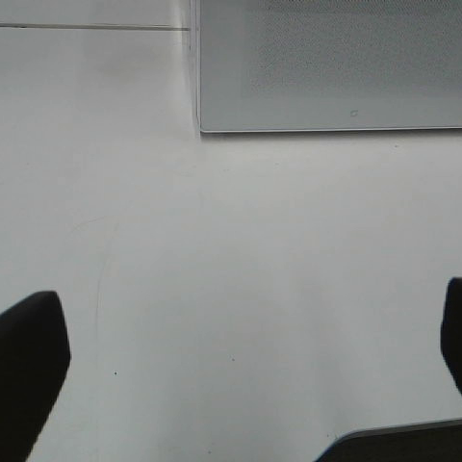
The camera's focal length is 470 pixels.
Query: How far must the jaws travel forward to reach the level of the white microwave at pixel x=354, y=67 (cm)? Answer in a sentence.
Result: Projected onto the approach axis, the distance from the fingertips to the white microwave at pixel x=354, y=67 comes to 40.6 centimetres.
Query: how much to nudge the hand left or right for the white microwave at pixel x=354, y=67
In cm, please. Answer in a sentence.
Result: The TCP must translate sideways to align with the white microwave at pixel x=354, y=67, by 10.7 centimetres right.
